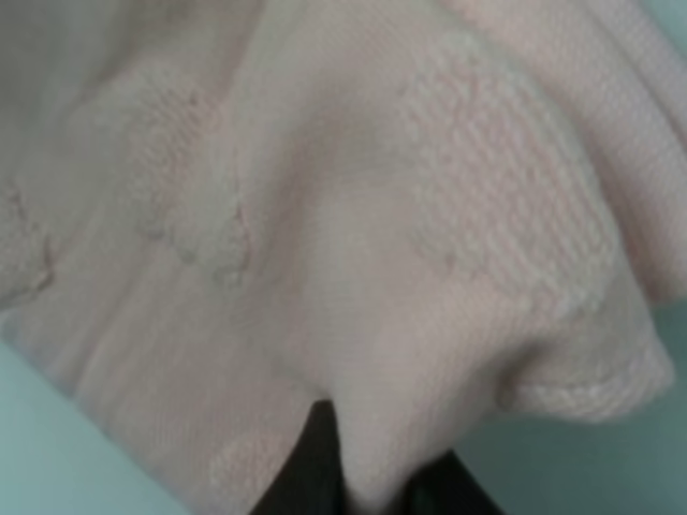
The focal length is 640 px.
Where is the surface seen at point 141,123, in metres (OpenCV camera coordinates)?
(-0.040, -0.028, 0.130)

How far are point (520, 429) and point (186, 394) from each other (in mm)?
72

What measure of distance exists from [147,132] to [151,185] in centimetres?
1.0

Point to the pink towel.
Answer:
(321, 214)

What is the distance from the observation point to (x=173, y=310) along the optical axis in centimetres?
14.1

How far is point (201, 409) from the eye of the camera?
0.462ft

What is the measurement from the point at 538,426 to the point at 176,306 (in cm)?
8.1

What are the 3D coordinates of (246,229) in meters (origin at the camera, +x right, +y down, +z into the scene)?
(-0.019, -0.007, 0.129)

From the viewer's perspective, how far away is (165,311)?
0.14 m

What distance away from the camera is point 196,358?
0.463ft

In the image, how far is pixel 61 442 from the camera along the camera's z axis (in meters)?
0.16

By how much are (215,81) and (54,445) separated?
0.10 metres

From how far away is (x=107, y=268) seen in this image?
0.468ft

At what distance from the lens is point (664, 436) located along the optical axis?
5.19 inches

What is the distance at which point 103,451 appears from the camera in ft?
0.53
